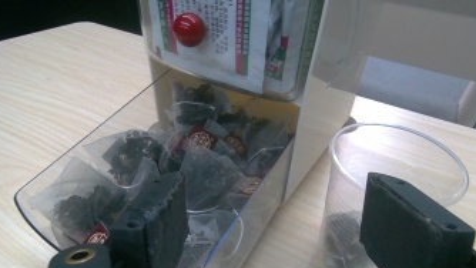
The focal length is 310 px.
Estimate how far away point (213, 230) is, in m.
0.175
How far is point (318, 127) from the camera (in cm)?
23.1
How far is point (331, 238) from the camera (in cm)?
19.3
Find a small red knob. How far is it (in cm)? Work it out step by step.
Location: (188, 24)
Edges: (173, 29), (204, 29)
Size in the image = 204 - 173 = 31 px
Real size: about 1.6 cm
Distance from the camera = focal length * real size / size in the image = 310 * 1.6 / 31 = 16.0 cm
